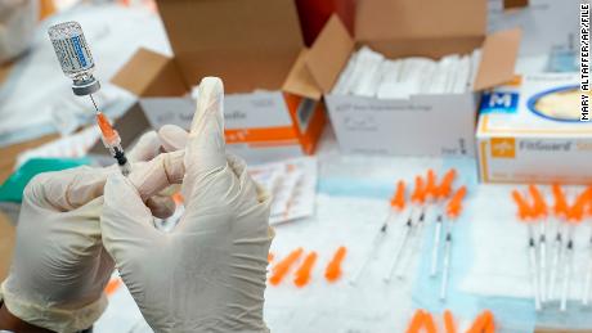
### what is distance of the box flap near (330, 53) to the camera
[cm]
around 106 centimetres

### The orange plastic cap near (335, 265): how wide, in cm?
around 1 centimetre

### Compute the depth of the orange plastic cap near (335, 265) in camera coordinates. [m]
around 0.94 metres

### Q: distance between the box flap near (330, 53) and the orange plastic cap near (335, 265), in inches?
around 10 inches

